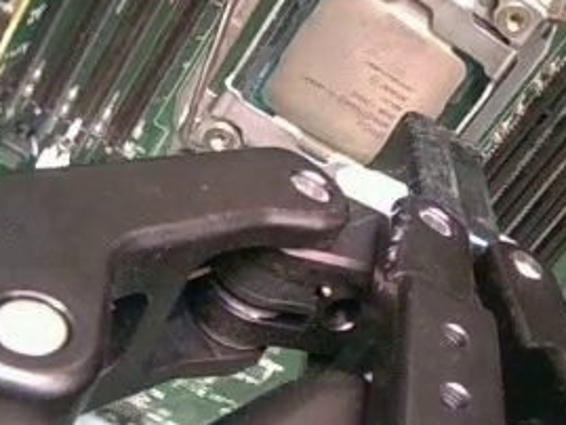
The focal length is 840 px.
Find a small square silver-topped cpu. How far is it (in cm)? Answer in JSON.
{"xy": [365, 62], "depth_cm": 21.7}
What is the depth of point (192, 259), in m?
0.10
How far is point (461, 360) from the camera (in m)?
0.09
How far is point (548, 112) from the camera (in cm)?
23.2
